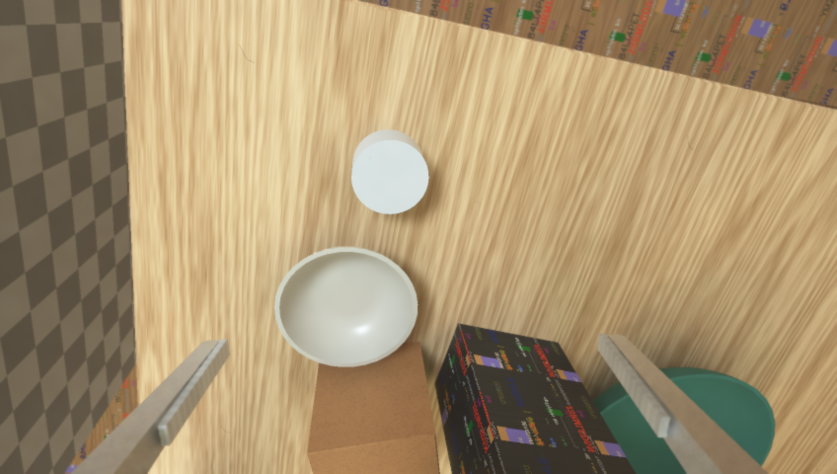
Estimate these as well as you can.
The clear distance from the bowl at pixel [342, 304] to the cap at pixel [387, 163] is 2.5 cm.
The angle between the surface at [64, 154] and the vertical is 0 degrees.
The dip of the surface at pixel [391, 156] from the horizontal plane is 0 degrees.
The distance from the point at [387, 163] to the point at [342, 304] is 11.2 cm.
